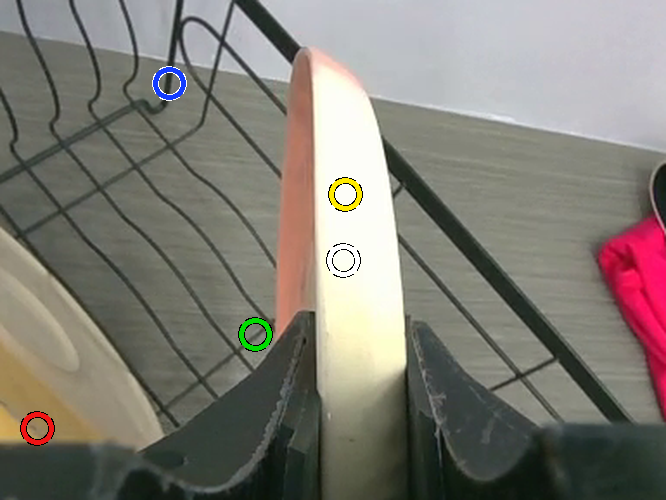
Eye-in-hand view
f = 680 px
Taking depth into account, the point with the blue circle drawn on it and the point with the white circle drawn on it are 39.3 centimetres apart.
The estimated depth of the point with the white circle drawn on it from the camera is 11.2 centimetres.
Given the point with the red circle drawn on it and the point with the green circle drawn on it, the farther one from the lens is the point with the green circle drawn on it.
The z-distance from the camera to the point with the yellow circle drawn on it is 11.9 centimetres.
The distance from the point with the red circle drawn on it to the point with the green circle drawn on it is 20.1 centimetres.
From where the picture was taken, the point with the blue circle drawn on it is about 47.1 centimetres away.
